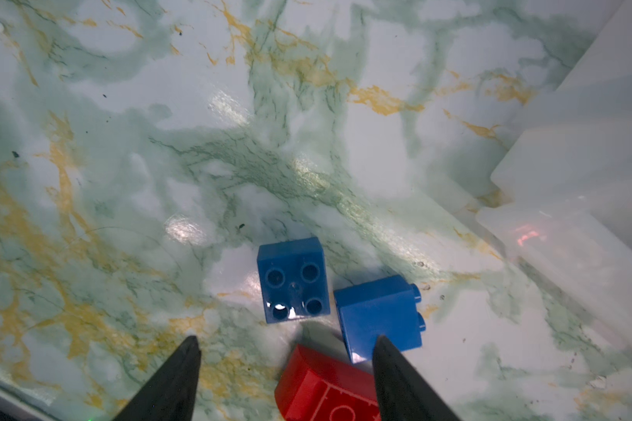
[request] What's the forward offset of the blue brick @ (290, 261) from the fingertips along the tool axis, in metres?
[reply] 0.04 m forward.
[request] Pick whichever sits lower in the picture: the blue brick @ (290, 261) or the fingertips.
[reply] In the picture, the fingertips appear lower than the blue brick @ (290, 261).
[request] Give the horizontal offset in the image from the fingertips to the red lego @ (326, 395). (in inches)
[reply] Just about 1 in right.
